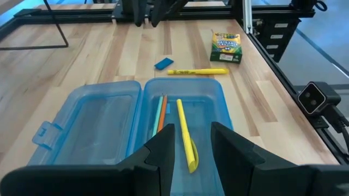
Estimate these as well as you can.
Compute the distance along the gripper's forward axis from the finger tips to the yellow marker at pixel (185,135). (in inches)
approx. 5.7 inches
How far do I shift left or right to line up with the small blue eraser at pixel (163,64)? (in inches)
left by 1.7 inches
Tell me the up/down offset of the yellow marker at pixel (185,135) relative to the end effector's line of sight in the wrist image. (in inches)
down by 3.7 inches
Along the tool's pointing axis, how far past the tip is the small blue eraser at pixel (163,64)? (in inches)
approx. 13.0 inches
